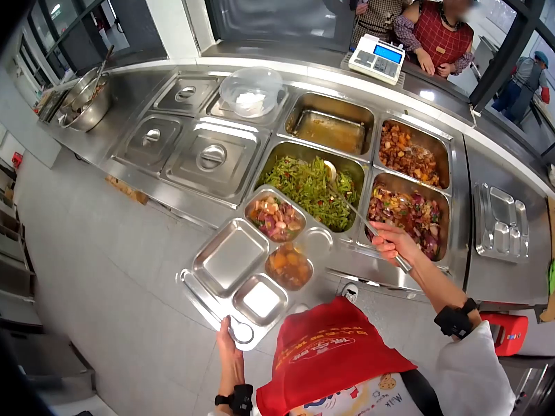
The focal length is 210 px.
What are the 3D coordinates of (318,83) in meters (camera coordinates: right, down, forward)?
(0.163, -0.519, 0.767)

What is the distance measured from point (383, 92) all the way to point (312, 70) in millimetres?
326

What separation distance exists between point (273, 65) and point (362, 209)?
72.7 centimetres

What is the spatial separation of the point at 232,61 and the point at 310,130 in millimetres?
547

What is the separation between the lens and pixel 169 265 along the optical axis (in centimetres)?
149.0

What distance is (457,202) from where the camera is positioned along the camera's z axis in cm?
55.9

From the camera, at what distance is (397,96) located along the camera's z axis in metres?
0.722

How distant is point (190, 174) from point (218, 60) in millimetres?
667

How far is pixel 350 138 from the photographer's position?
2.538 ft

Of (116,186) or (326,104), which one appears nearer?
(326,104)

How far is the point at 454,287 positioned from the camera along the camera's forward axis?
27.7 centimetres

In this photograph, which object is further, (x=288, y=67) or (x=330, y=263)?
(x=288, y=67)

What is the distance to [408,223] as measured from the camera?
2.131ft

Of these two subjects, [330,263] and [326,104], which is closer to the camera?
[330,263]

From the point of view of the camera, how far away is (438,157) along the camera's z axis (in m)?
0.697

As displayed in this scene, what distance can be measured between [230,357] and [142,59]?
1.683 m

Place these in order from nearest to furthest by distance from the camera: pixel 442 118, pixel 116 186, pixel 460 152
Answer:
pixel 460 152 < pixel 442 118 < pixel 116 186

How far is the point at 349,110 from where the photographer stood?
0.752 meters

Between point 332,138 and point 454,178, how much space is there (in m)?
0.511

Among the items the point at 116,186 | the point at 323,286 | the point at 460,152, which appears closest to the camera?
the point at 460,152

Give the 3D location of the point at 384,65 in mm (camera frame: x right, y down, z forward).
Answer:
(401, -547, 606)

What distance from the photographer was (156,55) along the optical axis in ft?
3.013

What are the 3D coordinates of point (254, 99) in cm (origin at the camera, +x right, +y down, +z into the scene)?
(-9.4, -41.5, 74.5)
